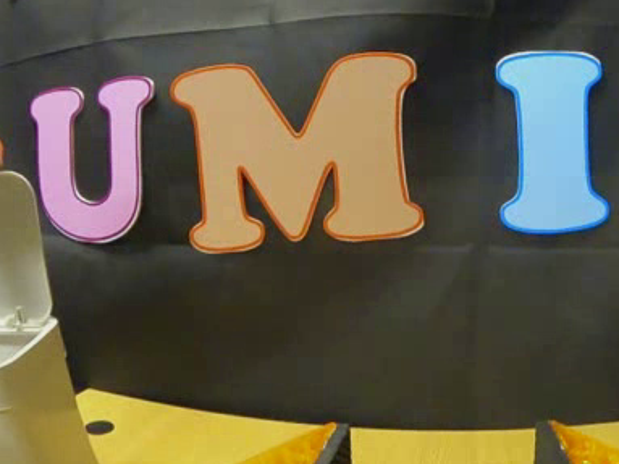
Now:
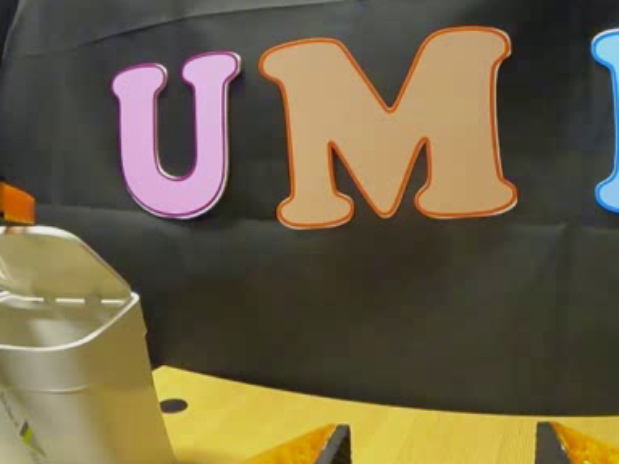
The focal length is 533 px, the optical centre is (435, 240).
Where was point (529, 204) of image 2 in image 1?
[436, 225]
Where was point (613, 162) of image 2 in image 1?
[517, 183]
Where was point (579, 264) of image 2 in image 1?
[487, 282]
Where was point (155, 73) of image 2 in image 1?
[72, 97]
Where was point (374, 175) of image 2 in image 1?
[283, 199]
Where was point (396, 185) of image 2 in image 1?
[305, 209]
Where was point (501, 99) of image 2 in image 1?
[407, 123]
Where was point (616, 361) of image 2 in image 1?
[527, 375]
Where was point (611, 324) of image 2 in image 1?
[520, 339]
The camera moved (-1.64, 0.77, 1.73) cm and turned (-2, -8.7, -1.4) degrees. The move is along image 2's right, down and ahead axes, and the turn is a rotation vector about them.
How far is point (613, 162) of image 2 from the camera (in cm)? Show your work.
Same point in image 1: (517, 183)
Lens distortion: too large to triangulate
Estimated depth ≈ 68.4 cm
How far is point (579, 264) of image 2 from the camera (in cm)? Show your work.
Same point in image 1: (487, 282)
Lens distortion: too large to triangulate
Estimated depth ≈ 71.9 cm
